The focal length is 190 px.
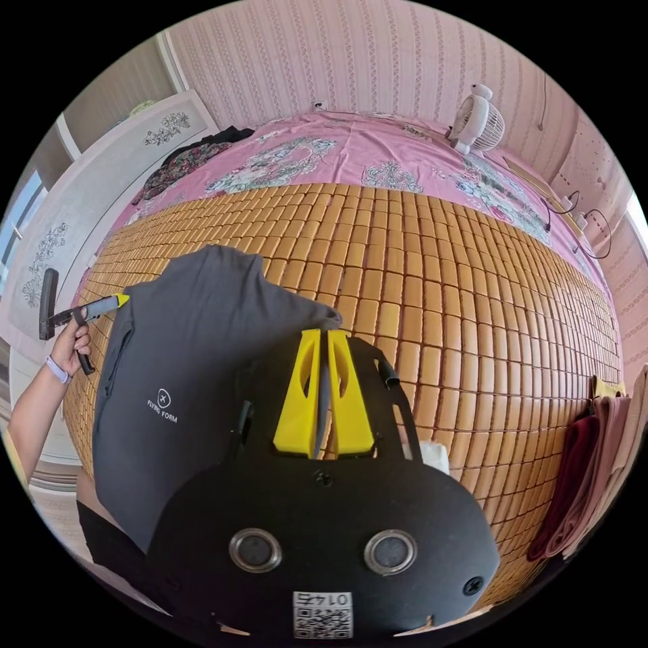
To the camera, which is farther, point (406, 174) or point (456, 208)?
point (406, 174)

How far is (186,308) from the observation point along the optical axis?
0.23 m

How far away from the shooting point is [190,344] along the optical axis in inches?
8.29

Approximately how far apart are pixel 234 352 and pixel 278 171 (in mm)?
441

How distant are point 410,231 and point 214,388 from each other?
326 mm

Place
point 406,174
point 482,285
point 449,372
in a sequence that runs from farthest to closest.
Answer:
point 406,174 → point 482,285 → point 449,372

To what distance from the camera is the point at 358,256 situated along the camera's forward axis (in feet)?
0.73

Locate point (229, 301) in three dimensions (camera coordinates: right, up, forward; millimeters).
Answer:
(-116, 35, 221)

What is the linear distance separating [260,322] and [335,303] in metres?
0.09

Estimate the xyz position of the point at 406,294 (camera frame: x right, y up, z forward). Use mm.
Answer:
(95, 39, 198)

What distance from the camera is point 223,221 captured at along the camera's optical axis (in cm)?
30.2

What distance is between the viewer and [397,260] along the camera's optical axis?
0.706ft

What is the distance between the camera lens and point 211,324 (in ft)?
0.70

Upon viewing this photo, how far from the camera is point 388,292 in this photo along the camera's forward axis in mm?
202

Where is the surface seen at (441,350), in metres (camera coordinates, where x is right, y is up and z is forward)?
(0.124, -0.022, 0.173)

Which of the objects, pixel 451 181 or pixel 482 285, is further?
pixel 451 181

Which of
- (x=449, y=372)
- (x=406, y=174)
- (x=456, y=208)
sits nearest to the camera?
(x=449, y=372)

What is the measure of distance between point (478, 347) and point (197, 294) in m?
0.37

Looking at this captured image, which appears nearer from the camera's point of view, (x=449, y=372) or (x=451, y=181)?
(x=449, y=372)

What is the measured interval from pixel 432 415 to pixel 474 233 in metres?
0.29

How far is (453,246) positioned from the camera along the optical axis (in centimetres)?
21.7

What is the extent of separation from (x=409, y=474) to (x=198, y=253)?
36.0 cm

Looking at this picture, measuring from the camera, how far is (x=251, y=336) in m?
0.20
